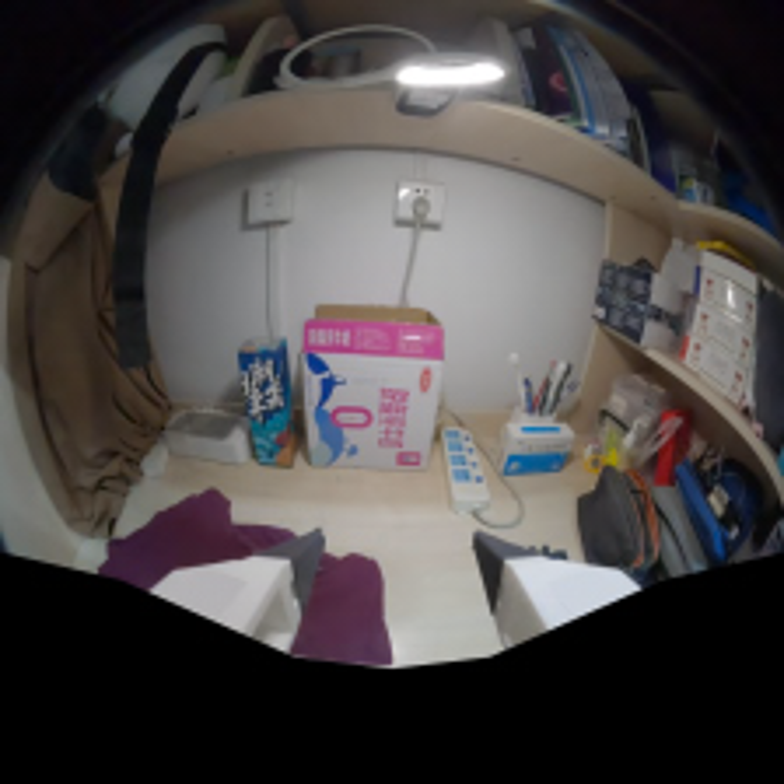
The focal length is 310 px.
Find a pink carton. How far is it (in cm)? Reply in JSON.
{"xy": [372, 390], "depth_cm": 49.0}
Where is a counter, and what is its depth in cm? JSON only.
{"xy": [421, 509], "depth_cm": 48.3}
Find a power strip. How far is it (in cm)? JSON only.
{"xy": [467, 470], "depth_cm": 52.7}
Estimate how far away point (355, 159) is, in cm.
46.6
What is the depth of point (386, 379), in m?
0.480
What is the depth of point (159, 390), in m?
0.481
